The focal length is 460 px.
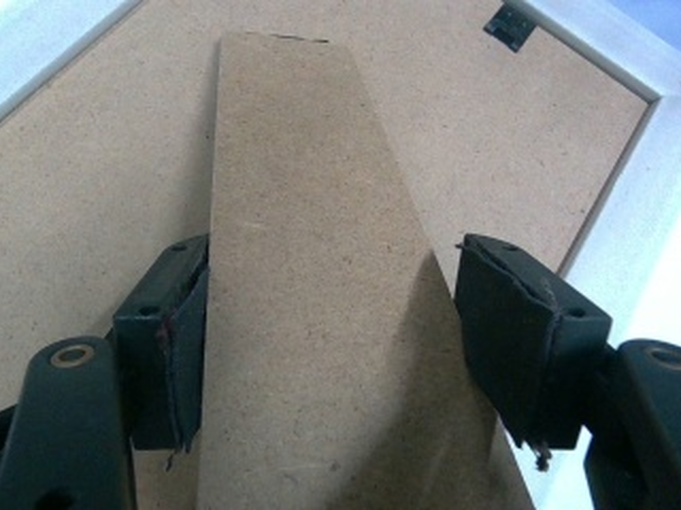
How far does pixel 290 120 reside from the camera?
0.380 ft

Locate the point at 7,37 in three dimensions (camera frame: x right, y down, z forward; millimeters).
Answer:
(-124, -82, 160)

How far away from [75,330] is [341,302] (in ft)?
0.28

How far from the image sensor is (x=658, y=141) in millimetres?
191

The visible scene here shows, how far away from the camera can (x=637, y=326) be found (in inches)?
6.44

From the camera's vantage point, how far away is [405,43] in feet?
0.61

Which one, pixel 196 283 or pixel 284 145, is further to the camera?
pixel 284 145

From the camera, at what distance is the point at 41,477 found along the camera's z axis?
0.04 metres

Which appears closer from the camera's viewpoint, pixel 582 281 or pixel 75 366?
pixel 75 366

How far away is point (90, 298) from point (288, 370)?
0.09 metres

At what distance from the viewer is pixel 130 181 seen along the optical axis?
14.9cm

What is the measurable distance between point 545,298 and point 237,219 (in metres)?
0.06

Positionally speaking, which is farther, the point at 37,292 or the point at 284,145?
the point at 37,292

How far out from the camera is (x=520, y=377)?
2.93 inches

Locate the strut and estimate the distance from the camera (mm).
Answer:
(313, 287), 84 mm

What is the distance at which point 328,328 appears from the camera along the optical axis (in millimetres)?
80

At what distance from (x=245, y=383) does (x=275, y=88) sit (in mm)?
86

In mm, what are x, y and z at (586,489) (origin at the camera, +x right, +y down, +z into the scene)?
(68, 66, 135)
